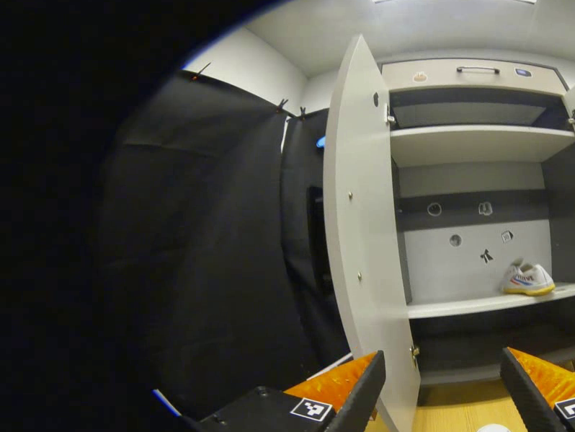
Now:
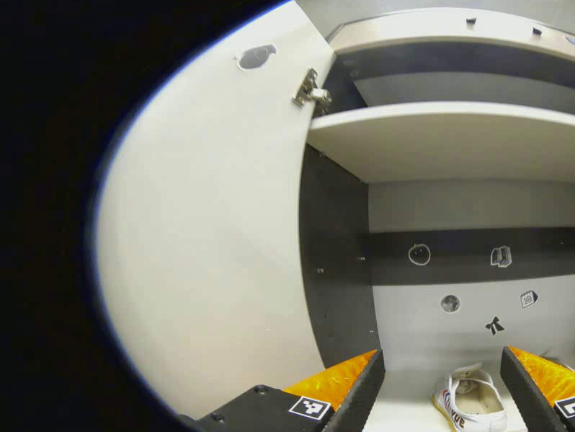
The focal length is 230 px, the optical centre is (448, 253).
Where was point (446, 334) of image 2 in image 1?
[454, 263]
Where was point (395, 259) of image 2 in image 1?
[418, 213]
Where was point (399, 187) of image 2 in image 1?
[418, 168]
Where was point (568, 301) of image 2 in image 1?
[534, 238]
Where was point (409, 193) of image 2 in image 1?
[425, 171]
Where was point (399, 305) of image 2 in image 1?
[422, 243]
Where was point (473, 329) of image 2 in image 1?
[472, 258]
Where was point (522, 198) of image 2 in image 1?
[497, 172]
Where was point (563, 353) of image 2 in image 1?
hidden
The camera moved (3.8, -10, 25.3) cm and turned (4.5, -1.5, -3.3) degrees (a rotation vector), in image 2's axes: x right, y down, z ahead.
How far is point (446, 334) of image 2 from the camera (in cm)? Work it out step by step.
In image 1: (454, 263)
Lens distortion: too large to triangulate
Depth ≈ 46.9 cm
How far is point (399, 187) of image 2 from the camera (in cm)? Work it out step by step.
In image 1: (418, 168)
Lens distortion: too large to triangulate
Depth ≈ 43.2 cm
